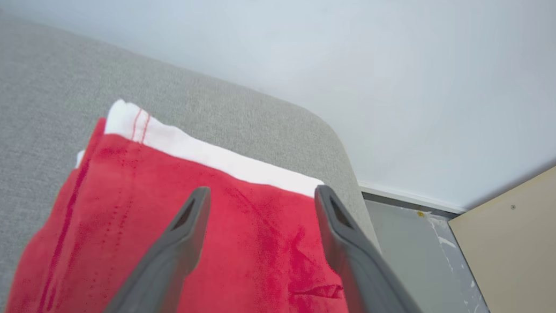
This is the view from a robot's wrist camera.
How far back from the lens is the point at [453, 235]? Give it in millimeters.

approx. 934mm

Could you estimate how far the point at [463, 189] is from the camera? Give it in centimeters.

approx. 81.9cm

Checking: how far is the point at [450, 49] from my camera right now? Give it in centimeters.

approx. 48.4cm

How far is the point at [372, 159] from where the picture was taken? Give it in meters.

approx. 0.688m

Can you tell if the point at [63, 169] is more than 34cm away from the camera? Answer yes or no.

no

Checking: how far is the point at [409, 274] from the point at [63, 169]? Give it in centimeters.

approx. 82.6cm

